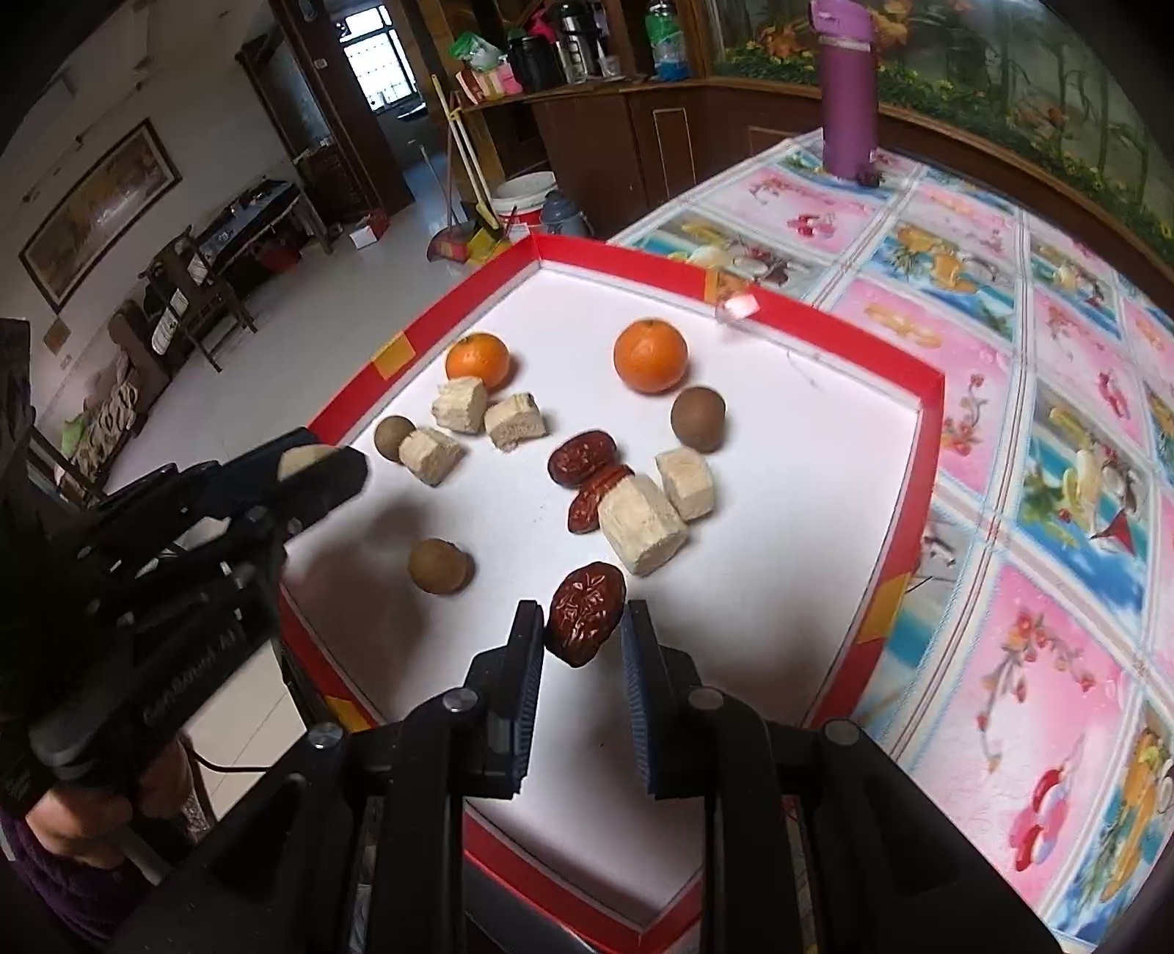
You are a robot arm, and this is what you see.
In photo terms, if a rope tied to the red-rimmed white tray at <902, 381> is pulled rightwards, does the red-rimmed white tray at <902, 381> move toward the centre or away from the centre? Away from the centre.
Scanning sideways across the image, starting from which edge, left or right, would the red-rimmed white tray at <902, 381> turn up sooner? Right.
